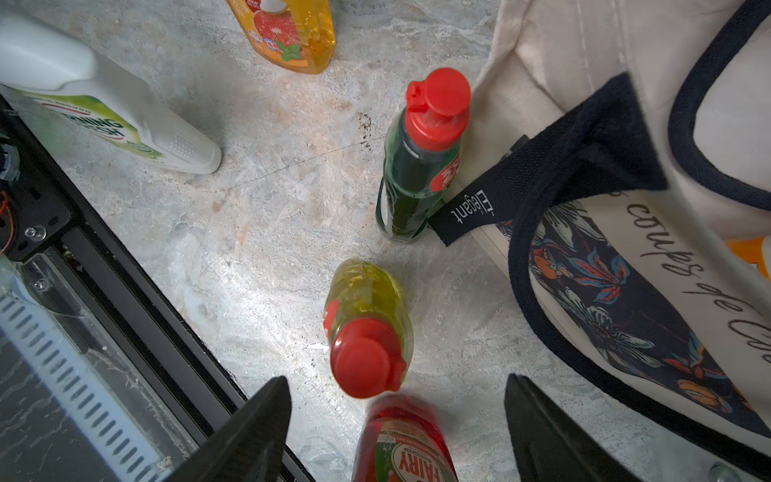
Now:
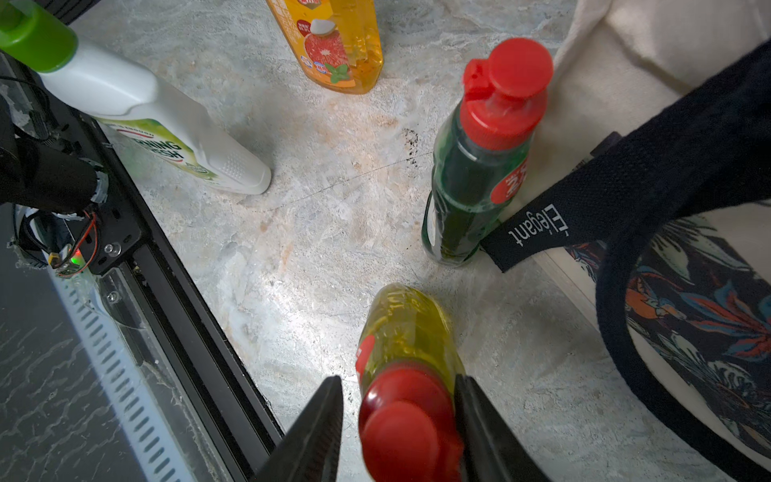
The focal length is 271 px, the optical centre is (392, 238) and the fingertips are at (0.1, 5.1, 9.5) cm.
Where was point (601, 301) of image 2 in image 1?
[511, 266]
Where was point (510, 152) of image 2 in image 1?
[444, 152]
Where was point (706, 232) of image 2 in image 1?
[581, 213]
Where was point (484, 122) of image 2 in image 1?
[422, 130]
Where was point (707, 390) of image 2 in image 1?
[588, 329]
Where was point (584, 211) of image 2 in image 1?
[501, 197]
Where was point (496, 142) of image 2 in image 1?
[432, 145]
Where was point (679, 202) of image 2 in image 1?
[553, 194]
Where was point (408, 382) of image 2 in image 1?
[367, 326]
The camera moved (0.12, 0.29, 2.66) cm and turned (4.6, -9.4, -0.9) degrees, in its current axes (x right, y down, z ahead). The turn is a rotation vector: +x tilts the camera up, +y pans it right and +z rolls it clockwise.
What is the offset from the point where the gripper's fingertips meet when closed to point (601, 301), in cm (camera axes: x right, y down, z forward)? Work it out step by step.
Match in image 1: (511, 266)
Lens distortion: small
Corrected for the turn = (511, 266) rotated by (-4.6, 9.4, 0.9) degrees = (570, 294)
Disparity in x = 570 - 601 = -31 px
Pixels from centre = 570 - 392 = 178 px
Depth = (focal length * move right - pixels from centre * move ahead) / disparity = (271 * 0.12 - 178 * 2.66) / (-31) = (32.52 - 473.48) / (-31) = -440.96 / (-31) = 14.2 cm
Right of the camera ~ 10.9 cm
Down from the camera ~ 3.1 cm
From the fingertips = (right, down, depth) - fingertips = (10.9, 3.1, 14.2) - (0.1, 5.1, 9.5) = (10.8, -2.0, 4.7) cm
Between the fingers? no
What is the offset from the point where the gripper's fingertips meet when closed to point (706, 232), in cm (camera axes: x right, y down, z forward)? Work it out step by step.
Match in image 1: (581, 213)
Lens distortion: small
Corrected for the turn = (581, 213) rotated by (-4.6, 9.4, 0.9) degrees = (656, 237)
Disparity in x = 656 - 706 = -50 px
Pixels from centre = 656 - 392 = 264 px
Depth = (focal length * move right - pixels from centre * move ahead) / disparity = (271 * 0.12 - 264 * 2.66) / (-50) = (32.52 - 702.24) / (-50) = -669.72 / (-50) = 13.4 cm
Right of the camera = (x - centre x) * depth / focal length = (706 - 392) * 13.4 / 271 = 15.5 cm
Down from the camera = (y - centre y) * depth / focal length = (232 - 238) * 13.4 / 271 = -0.3 cm
From the fingertips = (right, down, depth) - fingertips = (15.5, -0.3, 13.4) - (0.1, 5.1, 9.5) = (15.4, -5.4, 3.9) cm
Between the fingers? no
